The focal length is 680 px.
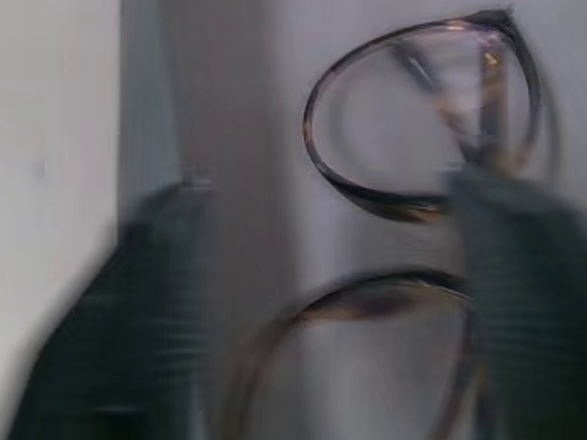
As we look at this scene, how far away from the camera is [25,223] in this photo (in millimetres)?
147

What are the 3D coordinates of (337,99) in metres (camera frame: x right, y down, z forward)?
(0.010, -0.028, 0.157)

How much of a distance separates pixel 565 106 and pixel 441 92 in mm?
28

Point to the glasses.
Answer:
(401,207)

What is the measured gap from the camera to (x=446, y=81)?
15.9cm

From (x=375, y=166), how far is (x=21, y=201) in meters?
0.079

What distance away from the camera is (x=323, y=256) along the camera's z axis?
145 mm

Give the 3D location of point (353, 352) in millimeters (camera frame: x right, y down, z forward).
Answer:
(12, 26, 140)

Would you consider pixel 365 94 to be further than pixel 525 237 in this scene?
Yes

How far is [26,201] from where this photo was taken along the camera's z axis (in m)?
0.149

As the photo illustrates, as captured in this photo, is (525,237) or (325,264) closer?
(525,237)

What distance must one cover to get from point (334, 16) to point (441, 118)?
3.6 cm

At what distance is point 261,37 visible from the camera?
6.32 inches

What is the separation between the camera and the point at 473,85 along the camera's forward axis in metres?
0.159

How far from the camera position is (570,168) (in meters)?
0.151

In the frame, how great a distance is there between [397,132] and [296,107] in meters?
0.024

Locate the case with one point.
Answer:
(232, 95)

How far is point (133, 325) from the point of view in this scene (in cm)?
7.1
